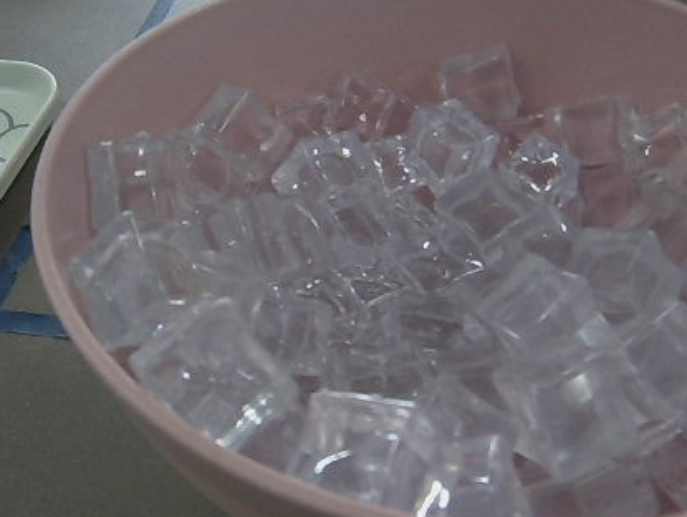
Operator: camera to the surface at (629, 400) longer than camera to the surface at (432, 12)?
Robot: No.
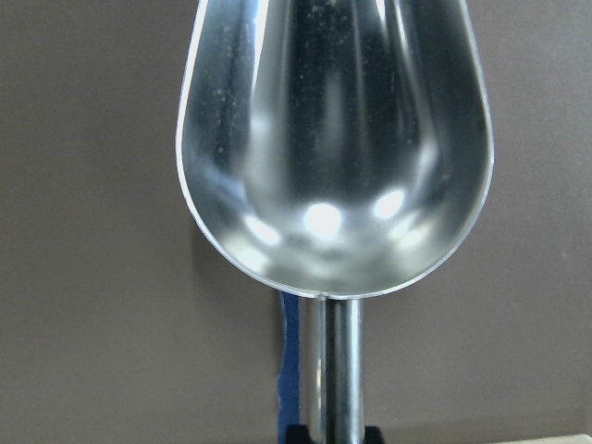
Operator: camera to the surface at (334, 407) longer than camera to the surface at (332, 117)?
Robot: No.
